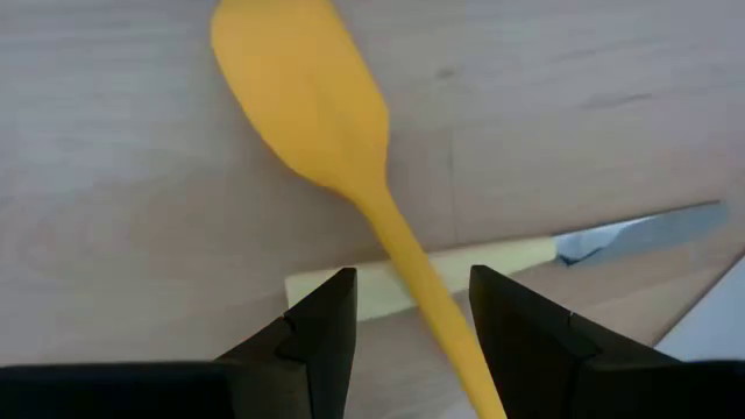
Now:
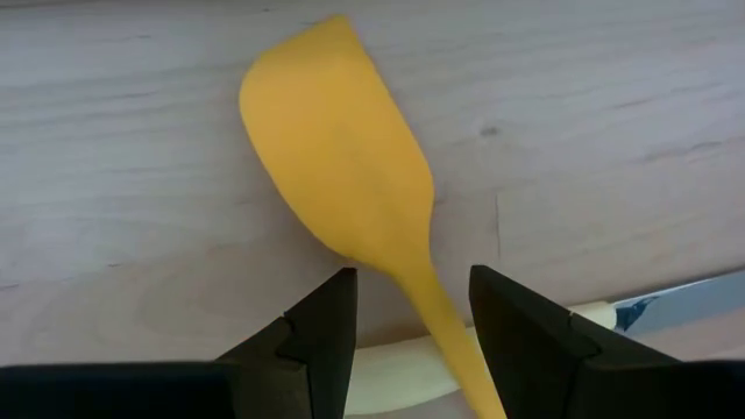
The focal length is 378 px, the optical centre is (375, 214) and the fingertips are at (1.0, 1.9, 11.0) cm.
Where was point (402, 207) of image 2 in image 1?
[361, 141]
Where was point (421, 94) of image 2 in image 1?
[382, 37]
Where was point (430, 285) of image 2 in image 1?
[389, 212]
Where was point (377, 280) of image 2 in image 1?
[339, 203]
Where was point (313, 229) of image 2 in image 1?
[285, 159]
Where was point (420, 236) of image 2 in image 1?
[378, 166]
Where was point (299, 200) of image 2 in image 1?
[271, 133]
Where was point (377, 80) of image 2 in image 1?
[340, 27]
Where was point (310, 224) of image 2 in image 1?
[281, 153]
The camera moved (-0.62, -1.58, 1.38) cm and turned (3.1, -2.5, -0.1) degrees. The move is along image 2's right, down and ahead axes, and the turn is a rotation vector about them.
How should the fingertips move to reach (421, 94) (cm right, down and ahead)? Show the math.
Match in image 1: (382, 37)
Lens distortion: small
Without the rotation = (382, 37) rotated by (-3.1, 2.5, 0.1) degrees = (398, 61)
Shift in y = 61 - 94 = -33 px
Pixels from centre = 61 - 214 = -153 px
Depth = (focal length · move down - pixels from centre · move ahead) / shift = (378 · (-1.58) - (-153) · 1.38) / (-33) = (-597.24 - (-211.14)) / (-33) = -386.1 / (-33) = 11.7 cm
Right of the camera = (x - centre x) · depth / focal length = (421 - 375) · 11.7 / 378 = 1.4 cm
Down from the camera = (y - centre y) · depth / focal length = (94 - 214) · 11.7 / 378 = -3.7 cm
Offset = (right, down, depth) - fingertips = (1.4, -3.7, 11.7) - (1.0, 1.9, 11.0) = (0.4, -5.6, 0.7) cm
Between the fingers? no
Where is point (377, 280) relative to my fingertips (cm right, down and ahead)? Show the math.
Match in image 1: (339, 203)
Lens distortion: small
Without the rotation = (339, 203) rotated by (-3.1, 2.5, 0.1) degrees = (356, 223)
Shift in y = 223 - 280 = -57 px
Pixels from centre = 223 - 214 = 9 px
Depth = (focal length · move down - pixels from centre · move ahead) / shift = (378 · (-1.58) - 9 · 1.38) / (-57) = (-597.24 - 12.42) / (-57) = -609.66 / (-57) = 10.7 cm
Right of the camera = (x - centre x) · depth / focal length = (377 - 375) · 10.7 / 378 = 0.1 cm
Down from the camera = (y - centre y) · depth / focal length = (280 - 214) · 10.7 / 378 = 1.9 cm
Offset = (right, down, depth) - fingertips = (0.1, 1.9, 10.7) - (1.0, 1.9, 11.0) = (-0.9, 0.0, -0.3) cm
Between the fingers? yes
